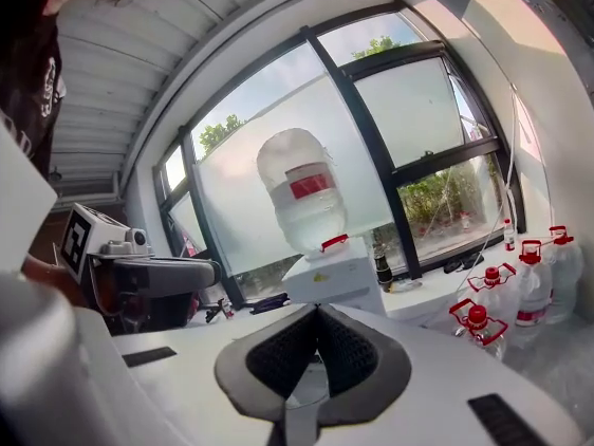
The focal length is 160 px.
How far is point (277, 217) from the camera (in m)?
0.58
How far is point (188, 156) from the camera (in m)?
1.41
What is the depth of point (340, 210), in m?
0.55
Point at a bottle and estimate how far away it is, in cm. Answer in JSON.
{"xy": [293, 164], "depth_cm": 50.3}
